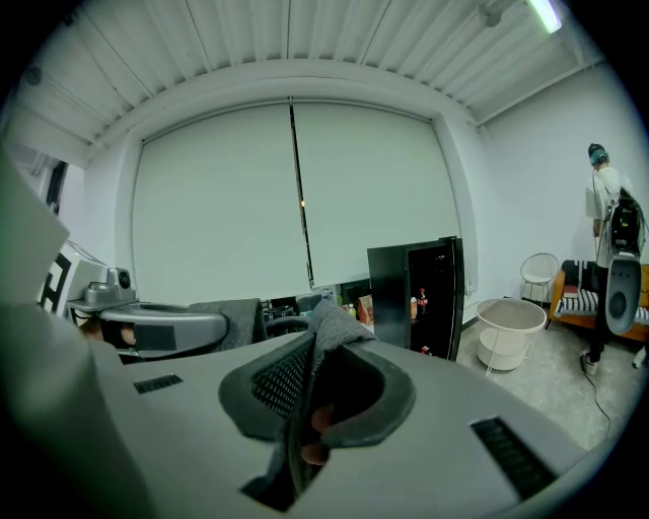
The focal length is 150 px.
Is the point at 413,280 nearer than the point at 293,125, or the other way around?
the point at 413,280

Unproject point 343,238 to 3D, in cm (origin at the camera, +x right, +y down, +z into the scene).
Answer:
(16.7, -13.3, 120.1)

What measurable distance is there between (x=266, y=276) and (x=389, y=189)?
1297 millimetres

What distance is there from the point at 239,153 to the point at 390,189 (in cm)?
136.0

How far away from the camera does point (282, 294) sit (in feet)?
3.751

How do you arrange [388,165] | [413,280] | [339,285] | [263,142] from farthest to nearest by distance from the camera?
[339,285], [388,165], [263,142], [413,280]

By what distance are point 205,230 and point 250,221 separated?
0.394 metres

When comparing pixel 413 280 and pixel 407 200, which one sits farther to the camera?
pixel 407 200

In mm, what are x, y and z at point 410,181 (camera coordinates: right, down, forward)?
(861, -721, 1298)

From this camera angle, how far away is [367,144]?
1.227 metres

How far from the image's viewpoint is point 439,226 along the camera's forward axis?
1358 millimetres

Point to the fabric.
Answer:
(332,327)

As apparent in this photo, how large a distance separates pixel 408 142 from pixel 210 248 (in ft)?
7.092

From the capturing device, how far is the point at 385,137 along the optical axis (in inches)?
49.55

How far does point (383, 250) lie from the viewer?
0.790 m

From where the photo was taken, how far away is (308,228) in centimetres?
116.0

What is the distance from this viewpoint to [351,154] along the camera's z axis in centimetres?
120.4

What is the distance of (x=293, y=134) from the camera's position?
112.8 centimetres
